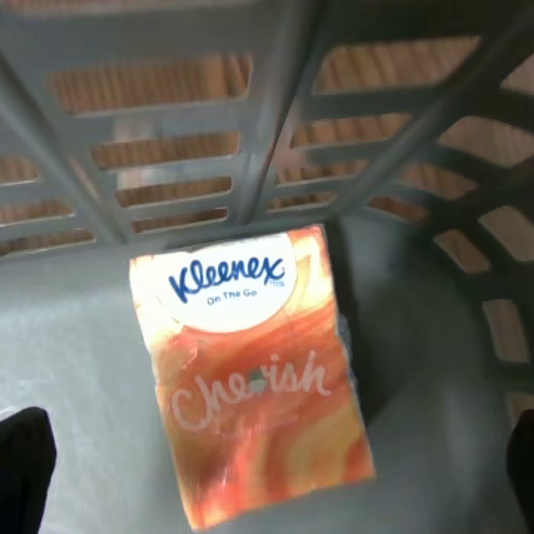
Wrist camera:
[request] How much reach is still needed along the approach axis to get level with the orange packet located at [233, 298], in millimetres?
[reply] 42
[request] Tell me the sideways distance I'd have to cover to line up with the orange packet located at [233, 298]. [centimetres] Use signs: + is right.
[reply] -1.1
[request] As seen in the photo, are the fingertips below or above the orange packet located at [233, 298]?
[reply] below
